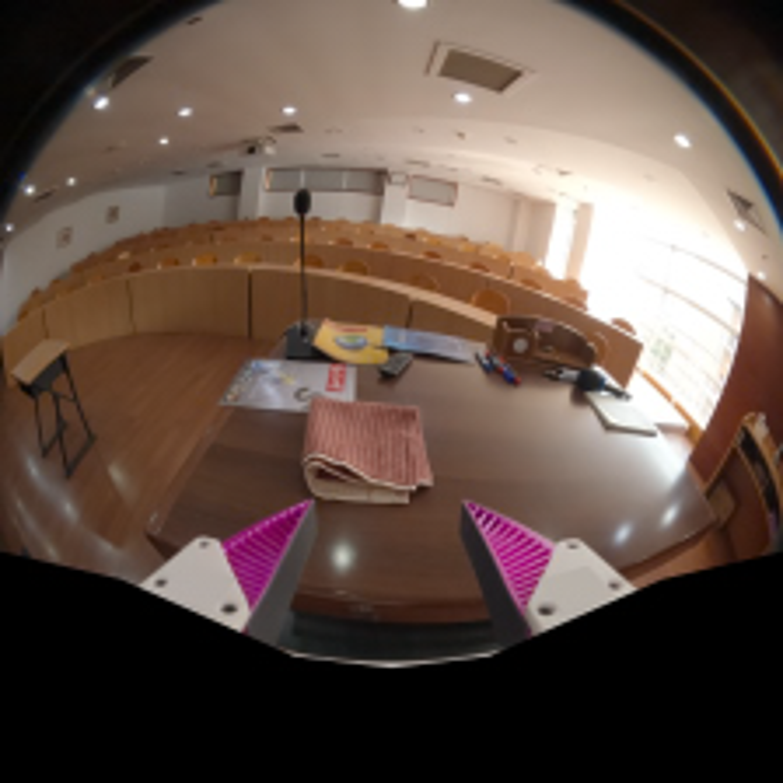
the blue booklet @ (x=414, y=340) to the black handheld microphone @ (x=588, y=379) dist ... 59.7 centimeters
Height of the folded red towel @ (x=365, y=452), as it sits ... 6.2 centimeters
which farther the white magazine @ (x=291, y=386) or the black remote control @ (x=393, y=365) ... the black remote control
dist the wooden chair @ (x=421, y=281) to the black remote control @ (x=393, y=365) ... 239.7 centimeters
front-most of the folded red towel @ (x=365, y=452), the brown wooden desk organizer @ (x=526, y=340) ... the folded red towel
